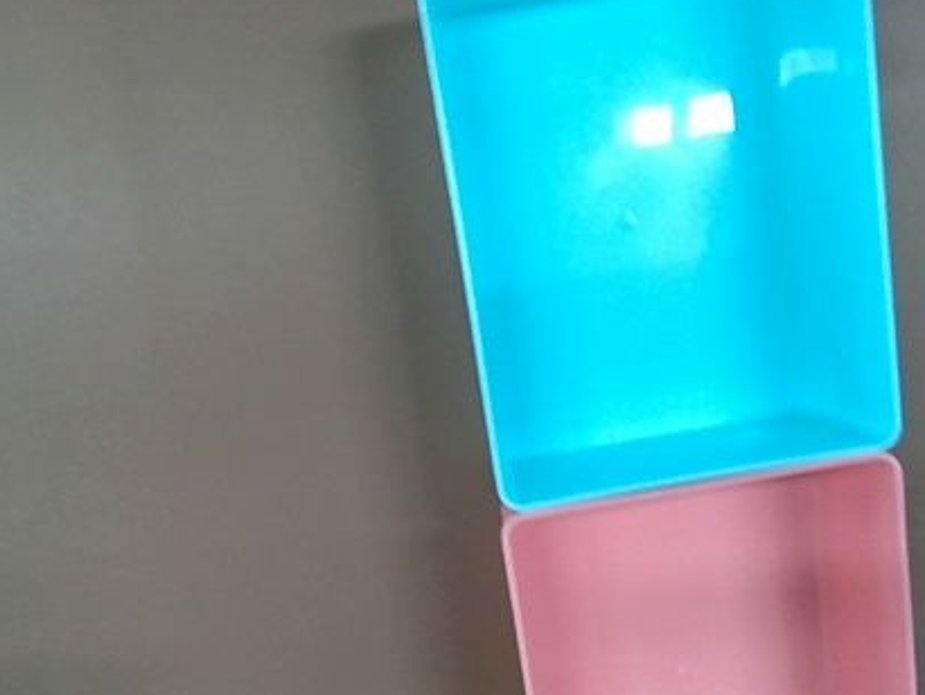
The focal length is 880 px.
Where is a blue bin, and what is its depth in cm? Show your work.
Pixel: (653, 82)
Opposite edges: (459, 225), (880, 156)
Span in pixels = √((880 − 459)² + (225 − 156)²) = 427 px
Actual span ≈ 25.2 cm
Depth = focal length × actual span ÷ span in pixels = 880 × 25.2 ÷ 427 = 51.9 cm
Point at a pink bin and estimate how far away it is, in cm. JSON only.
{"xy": [718, 630], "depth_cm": 63.9}
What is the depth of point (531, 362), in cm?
60.7
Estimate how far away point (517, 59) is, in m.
0.571
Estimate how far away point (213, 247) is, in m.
0.593
